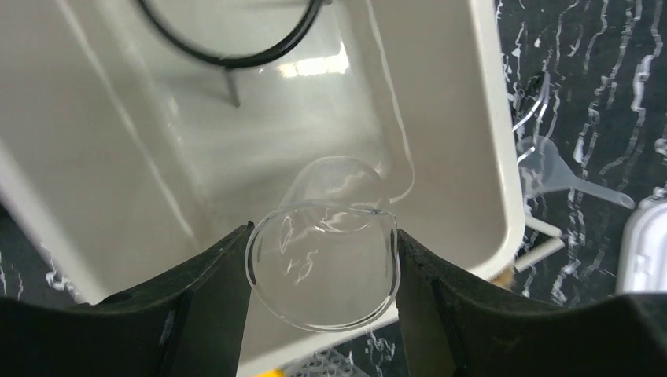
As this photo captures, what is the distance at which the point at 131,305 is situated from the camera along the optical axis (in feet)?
0.21

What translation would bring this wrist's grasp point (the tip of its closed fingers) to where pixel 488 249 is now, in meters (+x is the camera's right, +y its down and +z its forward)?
(0.091, 0.014, 0.037)

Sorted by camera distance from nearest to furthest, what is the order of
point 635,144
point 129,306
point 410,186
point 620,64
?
1. point 129,306
2. point 410,186
3. point 620,64
4. point 635,144

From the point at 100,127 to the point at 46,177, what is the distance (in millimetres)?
57

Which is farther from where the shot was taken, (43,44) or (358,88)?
(358,88)

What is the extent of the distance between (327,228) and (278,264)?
0.02 metres

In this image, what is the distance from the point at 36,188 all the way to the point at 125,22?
163mm

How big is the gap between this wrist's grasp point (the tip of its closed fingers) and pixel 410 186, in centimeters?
15.5

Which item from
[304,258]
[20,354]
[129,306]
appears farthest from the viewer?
[304,258]

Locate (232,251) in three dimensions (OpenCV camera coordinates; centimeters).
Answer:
(-3.1, 2.0, 11.2)

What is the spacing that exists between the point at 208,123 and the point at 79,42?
9.4 cm

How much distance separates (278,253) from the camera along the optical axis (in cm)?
12.2

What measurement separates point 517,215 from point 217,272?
0.16m

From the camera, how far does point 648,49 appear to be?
1.046 feet

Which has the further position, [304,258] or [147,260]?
[147,260]

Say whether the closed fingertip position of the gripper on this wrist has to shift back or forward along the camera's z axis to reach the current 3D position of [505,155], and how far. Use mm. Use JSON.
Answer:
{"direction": "forward", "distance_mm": 19}

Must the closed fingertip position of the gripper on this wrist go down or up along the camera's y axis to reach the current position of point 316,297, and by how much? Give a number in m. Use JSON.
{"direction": "down", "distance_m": 0.019}

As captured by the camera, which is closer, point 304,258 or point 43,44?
point 304,258

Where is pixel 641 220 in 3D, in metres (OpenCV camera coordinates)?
(0.350, 0.032, 0.374)

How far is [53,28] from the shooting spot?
18.1 cm

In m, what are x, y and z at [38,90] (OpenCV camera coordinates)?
(-0.130, -0.046, 0.151)

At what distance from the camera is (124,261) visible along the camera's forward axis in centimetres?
16.3

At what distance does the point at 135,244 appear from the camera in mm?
176

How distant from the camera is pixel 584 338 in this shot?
1.64 inches

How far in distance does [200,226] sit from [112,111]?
0.345 feet

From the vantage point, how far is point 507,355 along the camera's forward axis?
56mm

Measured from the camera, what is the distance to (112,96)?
0.21m
